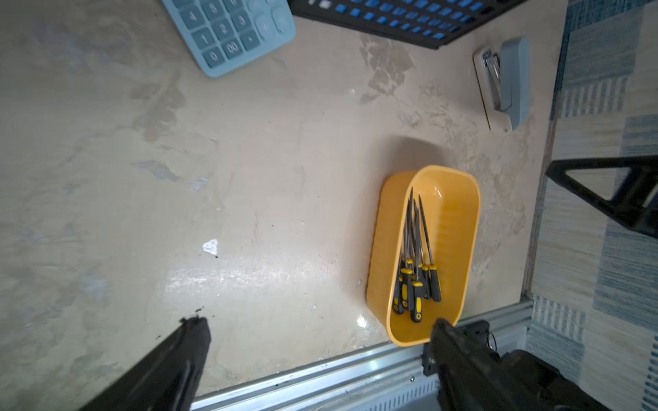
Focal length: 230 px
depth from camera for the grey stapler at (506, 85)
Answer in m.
~0.397 m
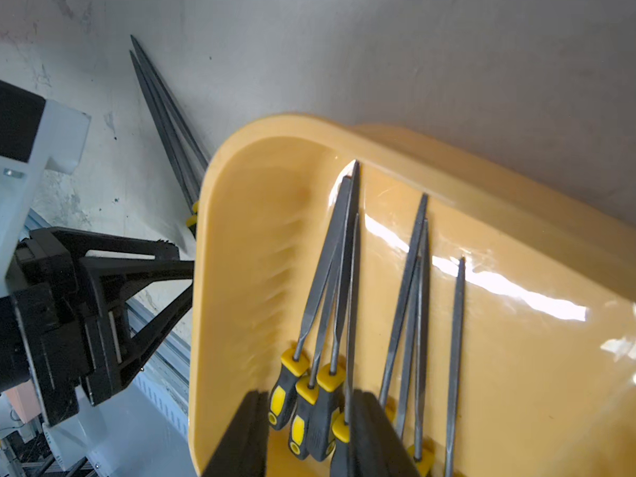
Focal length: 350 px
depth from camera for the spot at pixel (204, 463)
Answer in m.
~0.214 m
